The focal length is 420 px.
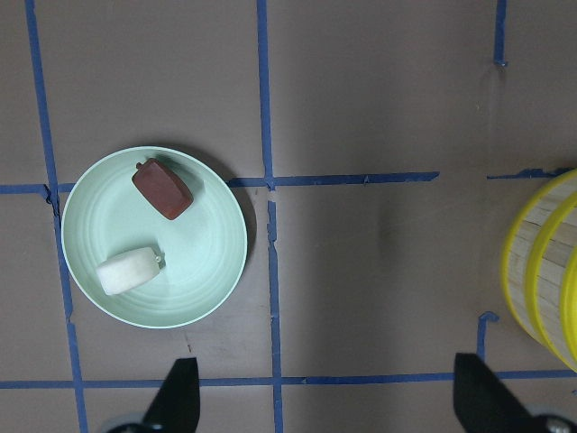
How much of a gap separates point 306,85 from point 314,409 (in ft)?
1.245

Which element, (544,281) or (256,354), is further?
(256,354)

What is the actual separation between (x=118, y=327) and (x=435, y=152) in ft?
1.355

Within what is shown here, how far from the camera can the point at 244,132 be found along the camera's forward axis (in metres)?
0.451

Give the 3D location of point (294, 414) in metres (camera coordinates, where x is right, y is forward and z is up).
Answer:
(0.004, 0.509, -0.239)

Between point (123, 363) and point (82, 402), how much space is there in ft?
0.248

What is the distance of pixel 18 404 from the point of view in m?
0.511

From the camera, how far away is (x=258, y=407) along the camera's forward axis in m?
0.508

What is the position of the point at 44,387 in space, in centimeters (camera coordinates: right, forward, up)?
(-30.0, 50.7, -20.6)

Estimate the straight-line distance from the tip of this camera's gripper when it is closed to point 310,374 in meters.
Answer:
0.363

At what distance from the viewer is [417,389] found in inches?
19.73

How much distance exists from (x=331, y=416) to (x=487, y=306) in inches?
8.95

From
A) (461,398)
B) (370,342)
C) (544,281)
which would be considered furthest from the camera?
(370,342)

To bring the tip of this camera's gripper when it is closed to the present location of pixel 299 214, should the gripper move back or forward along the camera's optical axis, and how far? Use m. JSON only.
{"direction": "forward", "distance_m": 0.306}

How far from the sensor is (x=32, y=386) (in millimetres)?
507

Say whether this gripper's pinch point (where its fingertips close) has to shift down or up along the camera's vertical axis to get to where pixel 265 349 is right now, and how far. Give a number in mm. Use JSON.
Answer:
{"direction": "down", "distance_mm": 98}

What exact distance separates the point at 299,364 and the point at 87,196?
307mm

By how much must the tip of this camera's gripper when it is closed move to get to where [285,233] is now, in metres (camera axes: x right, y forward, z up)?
(-0.019, 0.310, 0.041)

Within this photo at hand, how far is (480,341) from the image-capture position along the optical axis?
0.490 meters

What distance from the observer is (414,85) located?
0.441 meters

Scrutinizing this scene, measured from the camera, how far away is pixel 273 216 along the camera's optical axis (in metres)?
0.467

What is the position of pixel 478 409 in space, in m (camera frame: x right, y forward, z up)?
(0.057, 0.128, -0.059)

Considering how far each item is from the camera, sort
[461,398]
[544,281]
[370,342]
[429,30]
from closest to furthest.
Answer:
[461,398]
[544,281]
[429,30]
[370,342]

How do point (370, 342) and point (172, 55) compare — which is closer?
point (172, 55)

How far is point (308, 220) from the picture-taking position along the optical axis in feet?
1.533

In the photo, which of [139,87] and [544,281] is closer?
[544,281]

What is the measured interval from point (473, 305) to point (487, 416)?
0.394 m
